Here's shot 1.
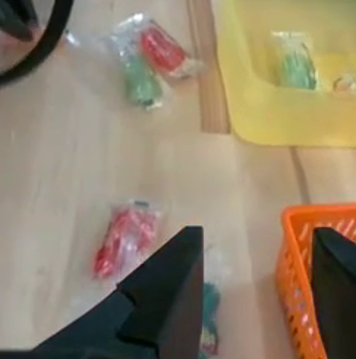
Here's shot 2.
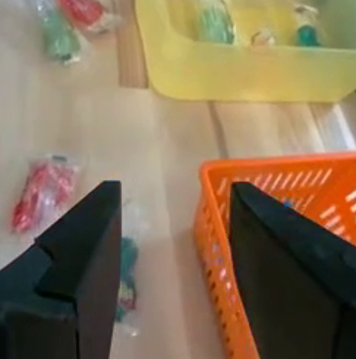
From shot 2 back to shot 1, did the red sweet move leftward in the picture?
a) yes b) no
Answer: b
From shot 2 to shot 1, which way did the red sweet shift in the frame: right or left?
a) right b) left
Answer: a
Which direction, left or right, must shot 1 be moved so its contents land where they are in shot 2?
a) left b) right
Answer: a
